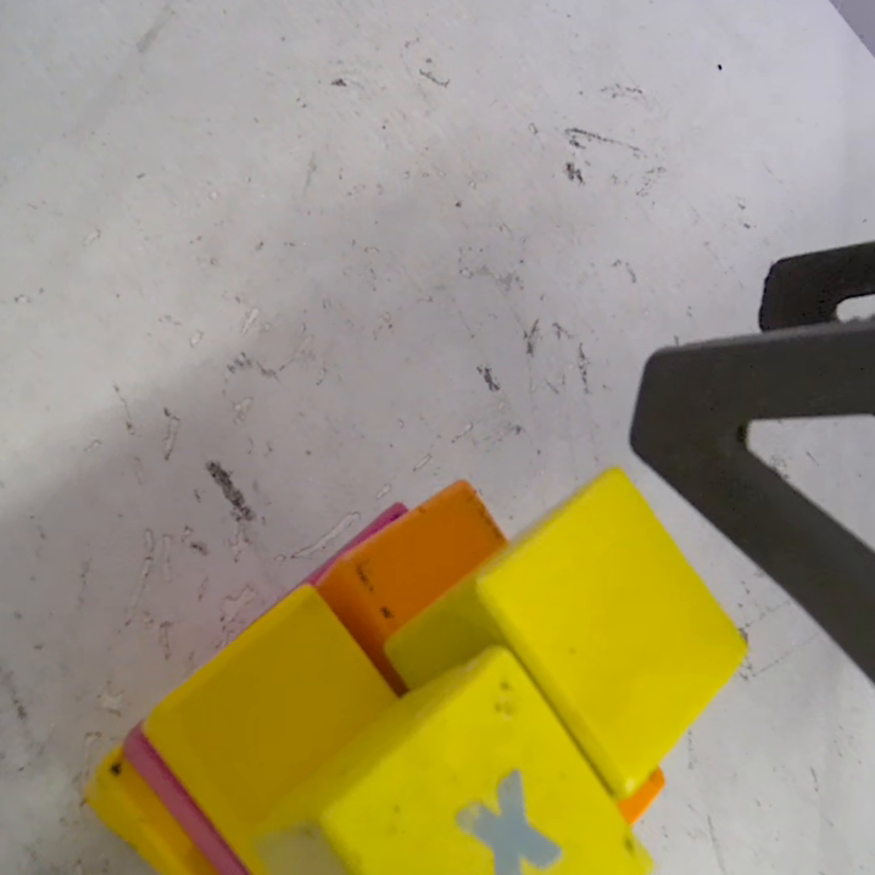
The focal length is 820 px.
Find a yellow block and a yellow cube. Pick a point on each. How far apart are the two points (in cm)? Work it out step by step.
Yellow block: at (598, 605), depth ≈ 10.2 cm
Yellow cube: at (289, 691), depth ≈ 11.4 cm
Offset in the image plane ≈ 4.1 cm
Depth offset = 11.4 − 10.2 = 1.2 cm
Distance = √(offset in the image plane² + depth offset²) = √(4.1² + 1.2²) = 4.3 cm
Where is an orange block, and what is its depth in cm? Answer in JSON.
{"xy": [386, 579], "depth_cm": 12.5}
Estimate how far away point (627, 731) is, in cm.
9.7
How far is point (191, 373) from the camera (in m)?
0.193
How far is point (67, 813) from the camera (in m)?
0.151
